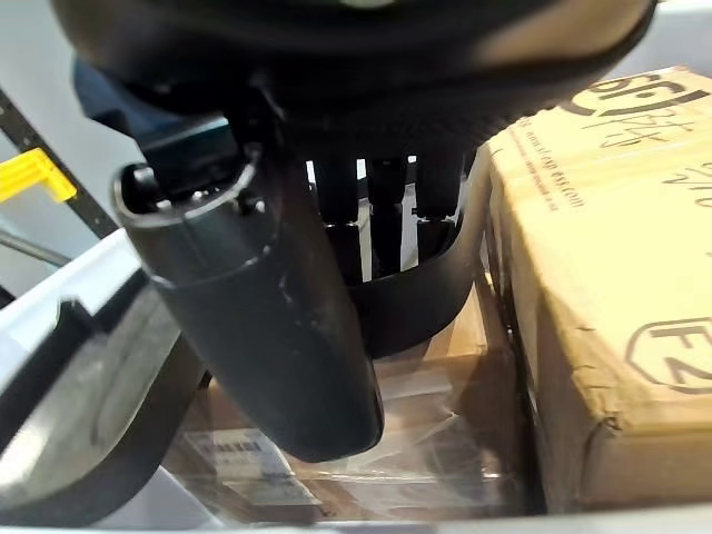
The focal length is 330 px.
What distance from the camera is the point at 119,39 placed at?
3.9cm

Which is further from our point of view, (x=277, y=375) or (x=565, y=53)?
(x=277, y=375)

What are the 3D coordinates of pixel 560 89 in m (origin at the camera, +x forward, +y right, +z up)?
(0.048, 0.029, 0.027)

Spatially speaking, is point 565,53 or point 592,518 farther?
point 592,518

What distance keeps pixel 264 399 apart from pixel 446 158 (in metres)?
0.086

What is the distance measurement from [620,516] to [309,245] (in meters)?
0.088

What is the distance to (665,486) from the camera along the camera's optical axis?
0.084 metres

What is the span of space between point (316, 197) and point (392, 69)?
71mm

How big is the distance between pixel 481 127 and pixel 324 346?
0.048m

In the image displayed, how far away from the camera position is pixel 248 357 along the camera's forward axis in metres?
0.062

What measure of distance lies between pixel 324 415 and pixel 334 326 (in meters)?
0.024

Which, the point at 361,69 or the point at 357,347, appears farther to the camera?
the point at 357,347

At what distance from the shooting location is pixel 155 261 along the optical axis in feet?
0.167

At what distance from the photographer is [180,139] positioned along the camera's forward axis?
0.047 meters

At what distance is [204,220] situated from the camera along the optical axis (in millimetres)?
47

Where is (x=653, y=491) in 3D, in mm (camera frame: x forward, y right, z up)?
(85, 77, -55)

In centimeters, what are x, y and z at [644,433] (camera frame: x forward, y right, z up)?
(8.0, 7.0, -3.7)

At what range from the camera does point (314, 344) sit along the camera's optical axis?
0.211 ft

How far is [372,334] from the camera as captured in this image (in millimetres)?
107

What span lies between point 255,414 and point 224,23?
0.069m

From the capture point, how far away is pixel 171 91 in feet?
0.150
